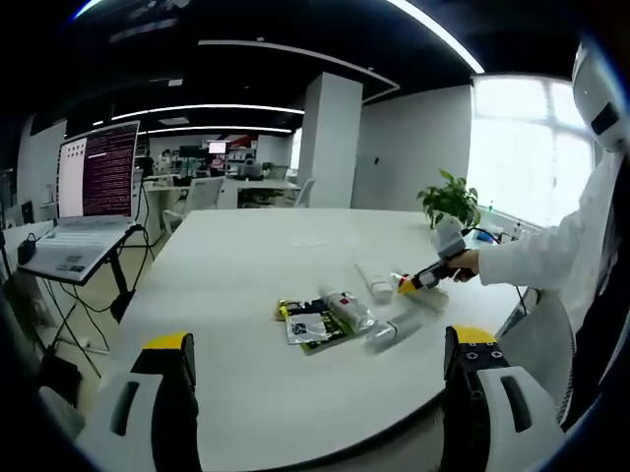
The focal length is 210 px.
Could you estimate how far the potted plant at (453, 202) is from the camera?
About 94.9 cm.
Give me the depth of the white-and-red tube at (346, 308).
The depth is 34.6 cm.
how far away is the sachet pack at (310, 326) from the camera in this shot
Somewhere near 33.0 cm.
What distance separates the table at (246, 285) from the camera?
Roughly 43.8 cm.
